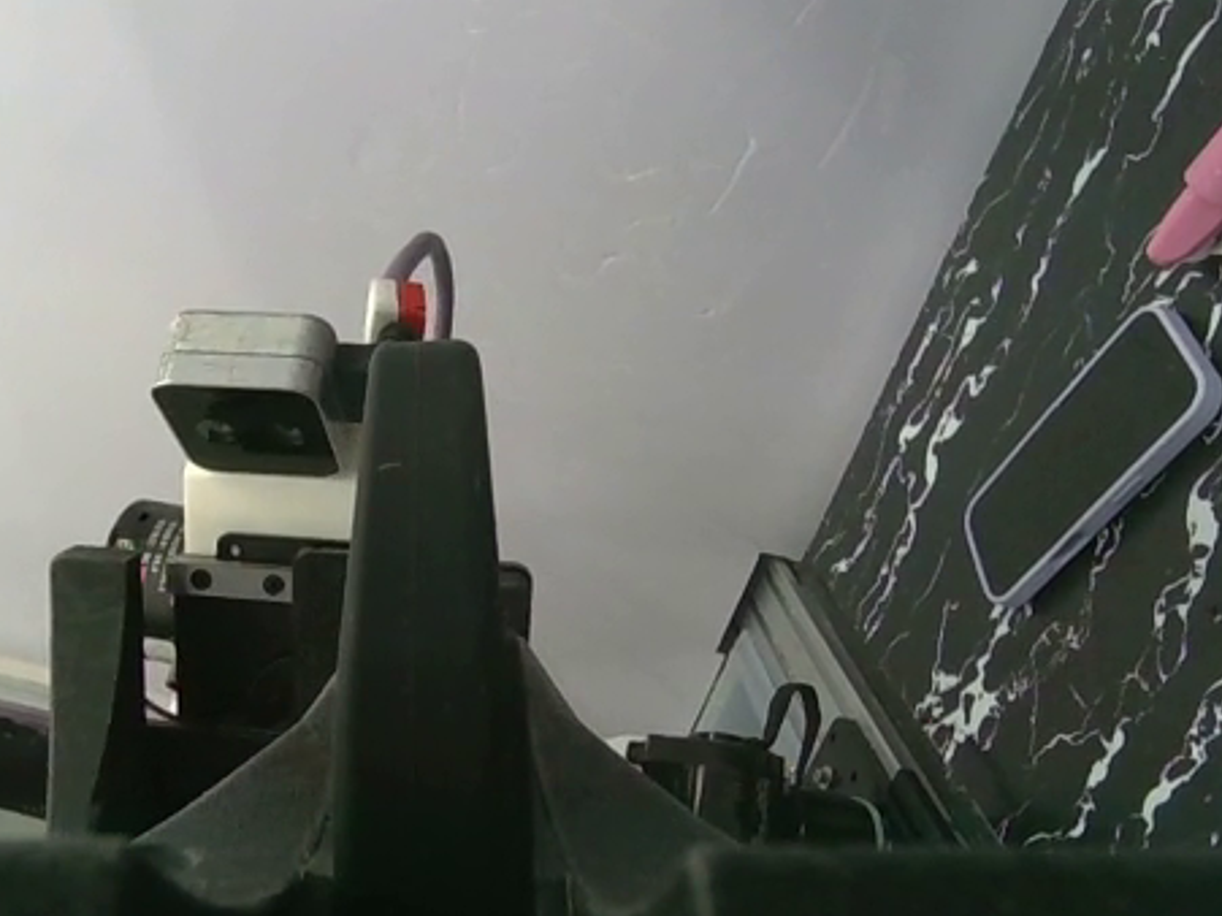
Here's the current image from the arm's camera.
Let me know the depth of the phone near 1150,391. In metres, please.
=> Roughly 0.470 m.
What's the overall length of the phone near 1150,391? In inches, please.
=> Roughly 6.0 in.
